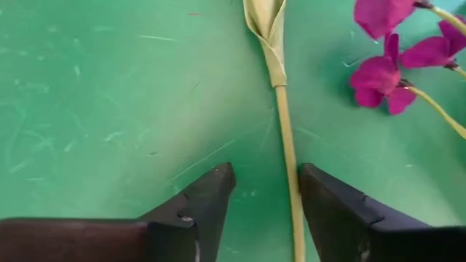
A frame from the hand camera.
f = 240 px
Relative to the jaws, the side-to-side position of the thin pale-green stem at pixel <286, 138> is 1.2 centimetres right.
Relative to the jaws, the side-to-side position of the folded leaf at pixel <267, 26> is 0.4 centimetres right.
In the tool frame, the up-or-down offset from the tool line to the thin pale-green stem at pixel <286, 138> is 1.8 centimetres up.
Measured along the approach axis, the fingertips are short of the folded leaf at pixel <267, 26> by 1.3 centimetres.
